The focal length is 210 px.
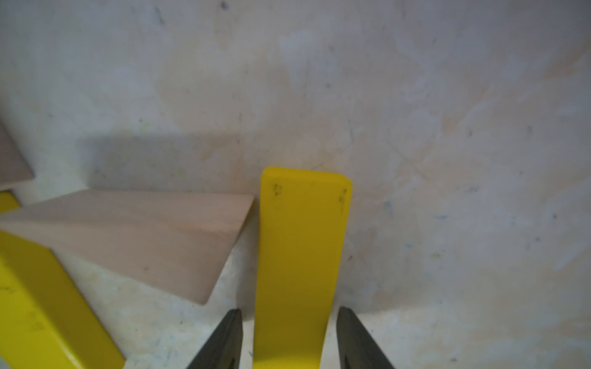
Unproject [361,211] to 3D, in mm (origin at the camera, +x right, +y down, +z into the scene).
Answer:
(28, 8, 83)

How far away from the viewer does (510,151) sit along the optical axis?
78mm

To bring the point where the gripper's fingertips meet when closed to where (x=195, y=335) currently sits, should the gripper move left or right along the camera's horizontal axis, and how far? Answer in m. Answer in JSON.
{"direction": "left", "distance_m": 0.048}

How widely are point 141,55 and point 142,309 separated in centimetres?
9.9

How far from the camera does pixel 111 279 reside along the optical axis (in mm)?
91

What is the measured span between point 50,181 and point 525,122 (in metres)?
0.176

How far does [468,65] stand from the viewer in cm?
6.9

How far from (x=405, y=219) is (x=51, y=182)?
13.8 centimetres

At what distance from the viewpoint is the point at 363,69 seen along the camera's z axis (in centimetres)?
6.9

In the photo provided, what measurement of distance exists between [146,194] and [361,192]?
3.17 inches

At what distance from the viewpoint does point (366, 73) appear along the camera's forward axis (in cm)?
6.9

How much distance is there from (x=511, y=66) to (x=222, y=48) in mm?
96

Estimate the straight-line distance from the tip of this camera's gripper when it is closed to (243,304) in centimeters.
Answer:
2.3

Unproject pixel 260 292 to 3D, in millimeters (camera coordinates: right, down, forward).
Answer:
(-12, 36, 77)

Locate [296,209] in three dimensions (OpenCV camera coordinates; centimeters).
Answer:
(0.2, 0.6, 6.8)

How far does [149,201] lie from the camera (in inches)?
2.82

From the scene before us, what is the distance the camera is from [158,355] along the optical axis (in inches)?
4.12

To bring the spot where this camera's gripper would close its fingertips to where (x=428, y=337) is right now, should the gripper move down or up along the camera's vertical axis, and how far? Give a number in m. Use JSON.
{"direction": "down", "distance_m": 0.019}

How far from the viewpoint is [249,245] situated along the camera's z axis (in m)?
0.087

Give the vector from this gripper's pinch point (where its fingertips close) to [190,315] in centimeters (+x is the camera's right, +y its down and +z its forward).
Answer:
(-4.8, 0.4, 0.2)

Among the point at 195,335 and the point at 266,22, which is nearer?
the point at 266,22

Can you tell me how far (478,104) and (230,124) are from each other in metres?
0.088

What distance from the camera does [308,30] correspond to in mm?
66

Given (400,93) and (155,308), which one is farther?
(155,308)

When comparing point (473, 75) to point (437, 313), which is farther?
point (437, 313)
